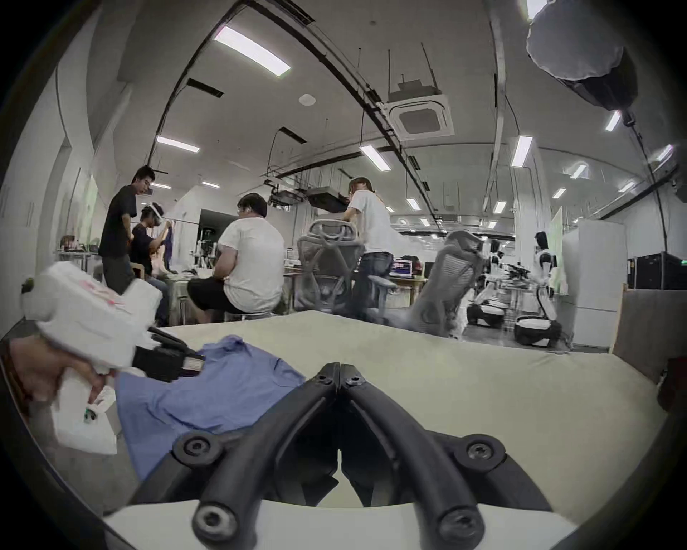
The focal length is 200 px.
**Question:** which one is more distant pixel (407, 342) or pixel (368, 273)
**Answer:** Pixel (368, 273).

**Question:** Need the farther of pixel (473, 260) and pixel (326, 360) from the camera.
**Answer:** Pixel (473, 260).

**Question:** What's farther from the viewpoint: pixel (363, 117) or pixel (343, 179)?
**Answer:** Pixel (343, 179).

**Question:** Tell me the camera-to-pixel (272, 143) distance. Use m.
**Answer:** 5.70 m.

